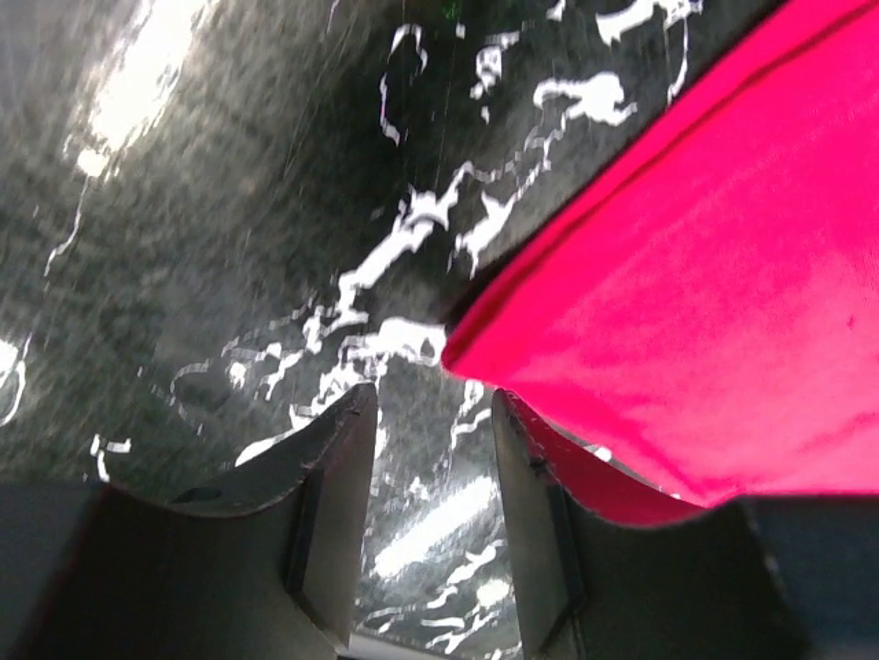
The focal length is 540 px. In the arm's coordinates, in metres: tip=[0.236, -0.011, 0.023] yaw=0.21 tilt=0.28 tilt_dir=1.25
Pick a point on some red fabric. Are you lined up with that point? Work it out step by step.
Red fabric: at (688, 319)
Where the gripper would land: (427, 367)
Error right in the picture ≈ 0.078 m
Error up in the picture ≈ 0.014 m
Picture right, in the arm's axes = (cos(yaw), sin(yaw)) = (cos(0.21), sin(0.21)) = (0.978, 0.208)
Picture up, in the arm's axes = (-sin(yaw), cos(yaw)) = (-0.208, 0.978)
Move = error right × picture right + error up × picture up = 0.078 × (0.978, 0.208) + 0.014 × (-0.208, 0.978) = (0.073, 0.030) m
Target = tip + move = (0.236, -0.011) + (0.073, 0.030) = (0.309, 0.019) m
Distance to move = √(0.073² + 0.030²) = 0.079 m
Lined up (within 0.02 m)? 0.079 ≥ 0.02, so no
